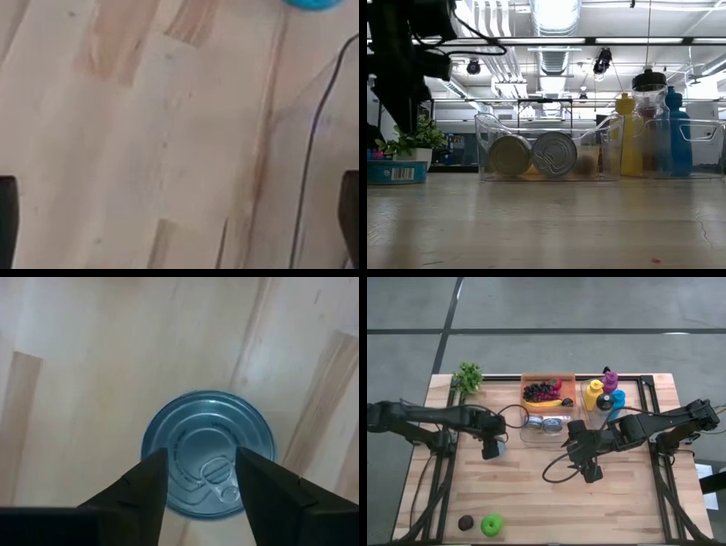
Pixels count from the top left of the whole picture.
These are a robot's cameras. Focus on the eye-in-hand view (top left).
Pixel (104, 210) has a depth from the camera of 36.2cm.
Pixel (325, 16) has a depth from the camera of 45.5cm.
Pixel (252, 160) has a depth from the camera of 40.2cm.
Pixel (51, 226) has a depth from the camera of 35.0cm.
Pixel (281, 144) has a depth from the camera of 41.2cm.
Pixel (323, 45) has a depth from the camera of 44.7cm.
